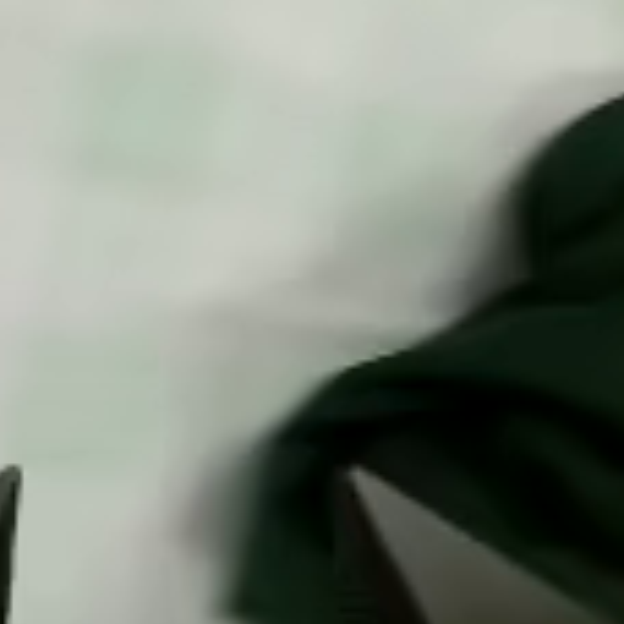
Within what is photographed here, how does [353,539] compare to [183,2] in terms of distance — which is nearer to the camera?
[353,539]

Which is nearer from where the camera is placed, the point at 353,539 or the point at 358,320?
the point at 353,539

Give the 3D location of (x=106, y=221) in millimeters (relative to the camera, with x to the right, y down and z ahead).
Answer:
(-58, -26, 353)

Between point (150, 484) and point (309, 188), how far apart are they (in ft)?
0.325

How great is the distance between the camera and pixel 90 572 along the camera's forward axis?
35.6 centimetres

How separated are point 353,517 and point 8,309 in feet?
0.607

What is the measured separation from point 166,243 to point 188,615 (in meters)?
0.109

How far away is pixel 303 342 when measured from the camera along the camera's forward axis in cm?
37.7

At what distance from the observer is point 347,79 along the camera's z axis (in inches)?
14.92

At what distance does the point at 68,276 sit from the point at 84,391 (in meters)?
0.033

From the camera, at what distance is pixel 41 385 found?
34.8 cm

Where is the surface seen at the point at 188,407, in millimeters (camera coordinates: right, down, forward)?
(-36, 28, 365)

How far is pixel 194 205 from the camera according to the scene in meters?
0.362

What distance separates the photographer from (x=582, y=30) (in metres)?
0.406

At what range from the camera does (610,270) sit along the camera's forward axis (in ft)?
1.235

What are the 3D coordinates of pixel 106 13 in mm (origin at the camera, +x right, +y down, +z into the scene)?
(-58, -85, 350)

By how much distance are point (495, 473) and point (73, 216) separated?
0.462ft

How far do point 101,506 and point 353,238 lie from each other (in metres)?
0.109

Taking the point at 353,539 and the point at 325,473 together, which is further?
the point at 325,473

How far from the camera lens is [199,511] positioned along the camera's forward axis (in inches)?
14.47

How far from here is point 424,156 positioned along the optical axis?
1.276 ft
